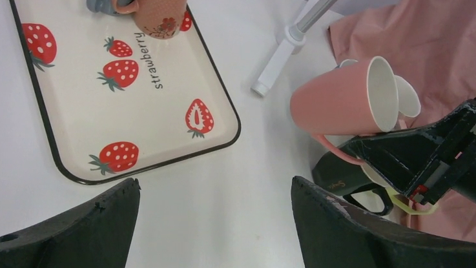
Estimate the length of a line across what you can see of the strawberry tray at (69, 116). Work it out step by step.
True size ~ 27.1 cm
Edge pixels: (35, 94), (206, 45)
Apparent size = sqrt((206 - 35)**2 + (94 - 45)**2) = 178 px
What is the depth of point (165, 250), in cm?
35.0
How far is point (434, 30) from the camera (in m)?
0.534
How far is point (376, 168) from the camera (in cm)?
30.0
